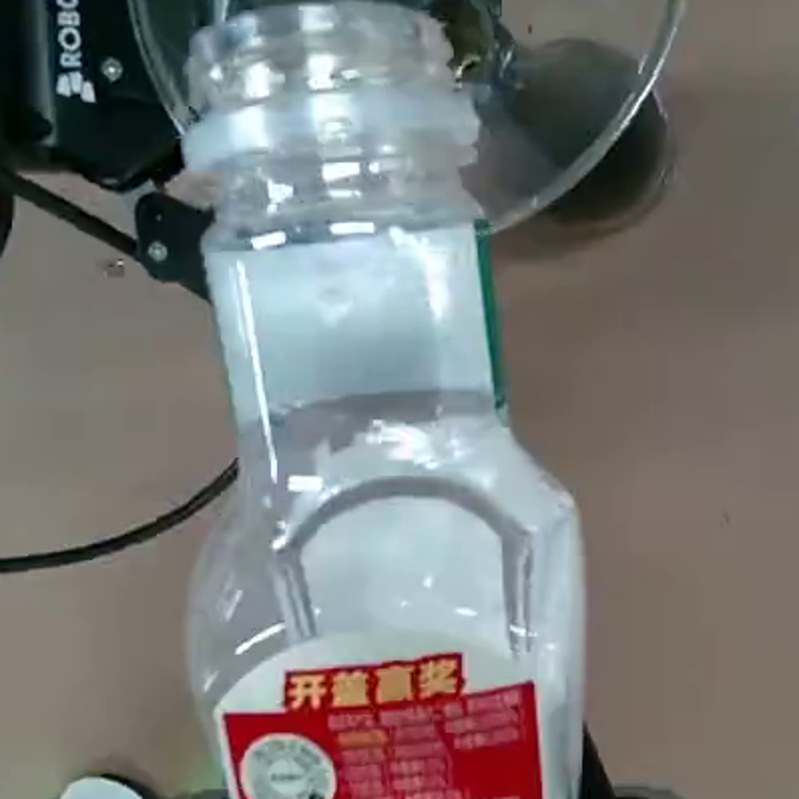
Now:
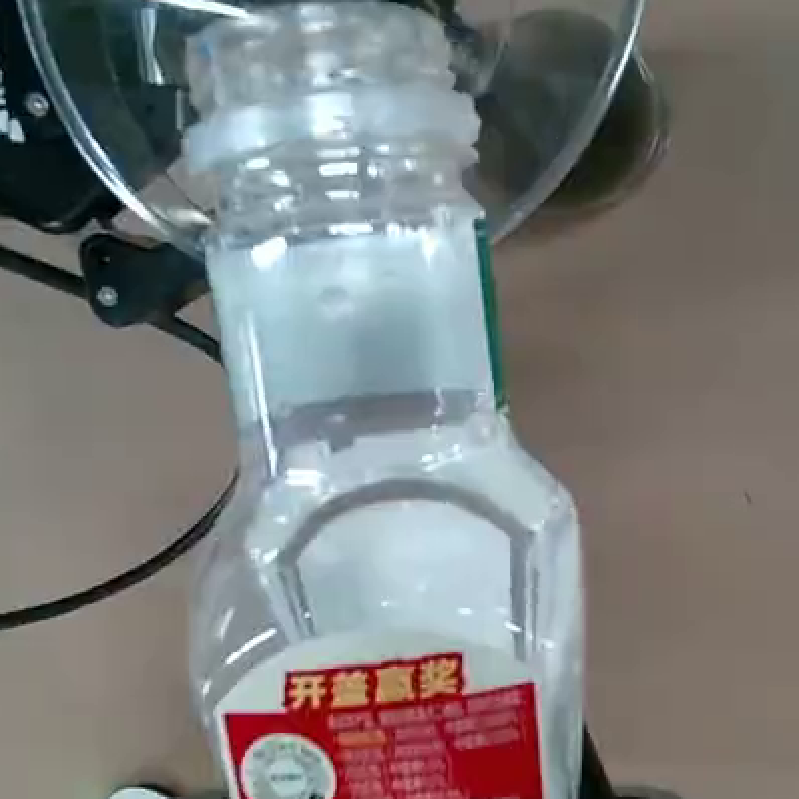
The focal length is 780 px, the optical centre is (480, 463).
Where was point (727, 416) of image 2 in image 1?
[716, 441]
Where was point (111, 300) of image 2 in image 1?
[160, 255]
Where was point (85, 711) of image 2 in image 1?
[55, 697]
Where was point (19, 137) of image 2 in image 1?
[89, 98]
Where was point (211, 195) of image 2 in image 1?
moved
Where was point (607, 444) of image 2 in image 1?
[598, 461]
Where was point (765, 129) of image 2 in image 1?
[770, 170]
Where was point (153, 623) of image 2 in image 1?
[134, 611]
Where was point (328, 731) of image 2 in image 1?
moved
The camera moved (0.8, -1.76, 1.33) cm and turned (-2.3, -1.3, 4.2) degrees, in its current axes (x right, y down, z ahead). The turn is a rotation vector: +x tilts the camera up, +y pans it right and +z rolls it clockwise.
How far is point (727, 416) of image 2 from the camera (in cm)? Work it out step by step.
Same point in image 1: (716, 441)
Lens distortion: small
Without the rotation = (716, 441) rotated by (2.3, 1.3, -4.2) degrees = (733, 391)
Shift in y = 391 − 416 = -25 px
Pixels from centre = 391 − 463 = -72 px
Depth = (focal length × move down − pixels from centre × move ahead) ÷ shift = (780 × (-1.76) − (-72) × 1.33) ÷ (-25) = (-1372.8 − (-95.76)) ÷ (-25) = -1277.04 ÷ (-25) = 51.1 cm
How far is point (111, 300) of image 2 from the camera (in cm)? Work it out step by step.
Same point in image 1: (160, 255)
Lens distortion: small
Without the rotation = (160, 255) rotated by (2.3, 1.3, -4.2) degrees = (162, 247)
Shift in y = 247 − 300 = -53 px
Pixels from centre = 247 − 463 = -216 px
Depth = (focal length × move down − pixels from centre × move ahead) ÷ shift = (780 × (-1.76) − (-216) × 1.33) ÷ (-53) = (-1372.8 − (-287.28)) ÷ (-53) = -1085.52 ÷ (-53) = 20.5 cm
